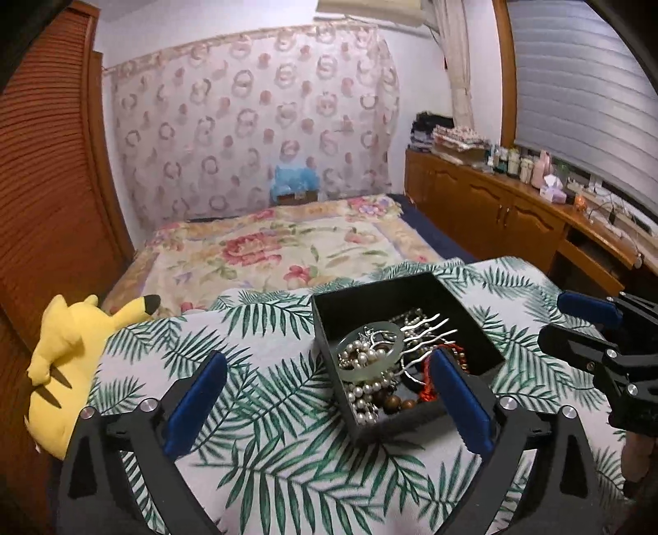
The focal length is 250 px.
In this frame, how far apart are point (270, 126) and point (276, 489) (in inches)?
80.02

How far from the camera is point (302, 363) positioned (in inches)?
9.27

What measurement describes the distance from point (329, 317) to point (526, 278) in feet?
1.106

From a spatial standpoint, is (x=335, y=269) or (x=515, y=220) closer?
(x=335, y=269)

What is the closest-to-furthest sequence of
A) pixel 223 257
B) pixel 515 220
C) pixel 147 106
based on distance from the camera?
pixel 223 257
pixel 515 220
pixel 147 106

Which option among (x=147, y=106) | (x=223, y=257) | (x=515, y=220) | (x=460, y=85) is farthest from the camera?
(x=460, y=85)

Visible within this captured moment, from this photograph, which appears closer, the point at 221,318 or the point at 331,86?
the point at 221,318

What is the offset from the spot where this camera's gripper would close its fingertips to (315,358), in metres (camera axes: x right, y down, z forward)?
(-0.013, 0.042, 0.110)

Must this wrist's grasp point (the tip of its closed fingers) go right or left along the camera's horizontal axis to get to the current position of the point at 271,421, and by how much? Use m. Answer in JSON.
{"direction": "left", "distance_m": 0.048}

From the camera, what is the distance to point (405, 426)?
0.161m

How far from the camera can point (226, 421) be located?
0.183 meters

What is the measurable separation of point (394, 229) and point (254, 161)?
1276 millimetres

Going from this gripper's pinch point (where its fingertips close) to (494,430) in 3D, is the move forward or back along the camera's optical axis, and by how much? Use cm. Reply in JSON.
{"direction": "back", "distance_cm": 7.5}

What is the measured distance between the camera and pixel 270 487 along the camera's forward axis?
0.139m

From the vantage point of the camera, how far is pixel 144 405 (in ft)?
0.195

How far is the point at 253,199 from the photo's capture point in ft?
6.261

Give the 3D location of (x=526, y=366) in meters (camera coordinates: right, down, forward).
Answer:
(0.217, 0.094, 0.203)

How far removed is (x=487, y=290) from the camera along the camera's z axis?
0.306 meters

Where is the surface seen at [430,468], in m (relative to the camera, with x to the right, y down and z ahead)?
(0.079, 0.146, 0.145)

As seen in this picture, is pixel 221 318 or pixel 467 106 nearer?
pixel 221 318

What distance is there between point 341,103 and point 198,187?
1301 mm

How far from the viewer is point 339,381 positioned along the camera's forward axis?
161 mm

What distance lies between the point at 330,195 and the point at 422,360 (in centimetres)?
196.8

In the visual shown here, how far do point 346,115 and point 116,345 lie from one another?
204.1cm

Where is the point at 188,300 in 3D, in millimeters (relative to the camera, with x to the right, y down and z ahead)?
(-467, 66, 747)

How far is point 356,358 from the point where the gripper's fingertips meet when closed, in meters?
0.085

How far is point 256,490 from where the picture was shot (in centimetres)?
13.5
